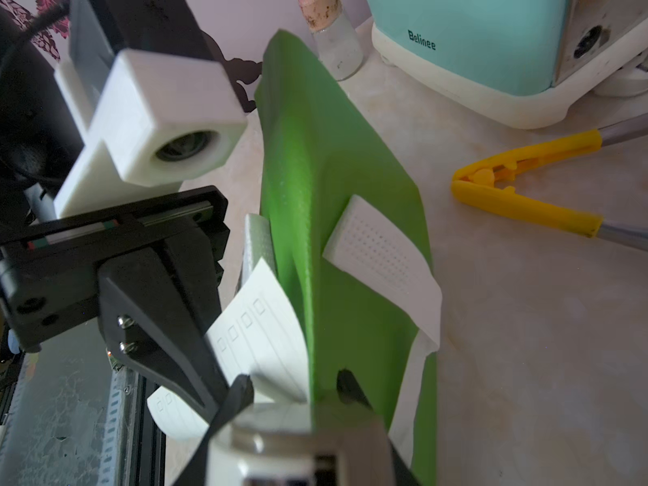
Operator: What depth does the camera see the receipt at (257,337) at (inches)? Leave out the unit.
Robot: 4
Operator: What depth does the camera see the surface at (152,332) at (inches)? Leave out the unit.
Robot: 4
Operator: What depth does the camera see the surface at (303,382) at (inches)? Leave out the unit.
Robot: 3
